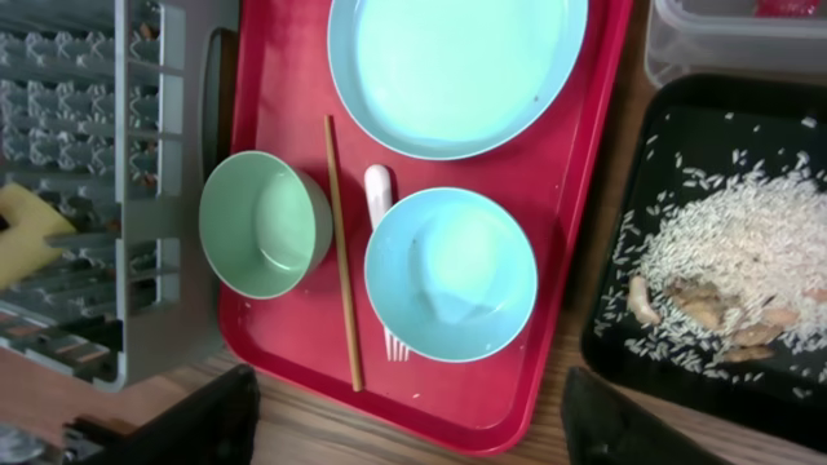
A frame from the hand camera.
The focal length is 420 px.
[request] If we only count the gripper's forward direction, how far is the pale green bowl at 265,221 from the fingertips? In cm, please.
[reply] Approximately 28.4 cm.
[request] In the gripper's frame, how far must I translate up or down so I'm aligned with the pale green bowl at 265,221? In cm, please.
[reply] It's 8.1 cm down in the gripper's frame.
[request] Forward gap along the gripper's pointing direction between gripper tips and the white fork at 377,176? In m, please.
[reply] 0.246 m in the pointing direction.
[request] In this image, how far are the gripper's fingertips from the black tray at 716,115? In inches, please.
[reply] Approximately 10.6 in.
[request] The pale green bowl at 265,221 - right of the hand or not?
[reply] No.
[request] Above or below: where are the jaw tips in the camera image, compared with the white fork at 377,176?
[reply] In the camera image, the jaw tips are below the white fork at 377,176.
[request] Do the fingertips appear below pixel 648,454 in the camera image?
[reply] No.
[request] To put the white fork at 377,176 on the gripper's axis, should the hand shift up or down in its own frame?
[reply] You'd move down.
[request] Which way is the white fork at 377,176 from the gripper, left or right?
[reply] For the white fork at 377,176, it's left.
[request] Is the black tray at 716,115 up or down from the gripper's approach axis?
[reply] It's up.
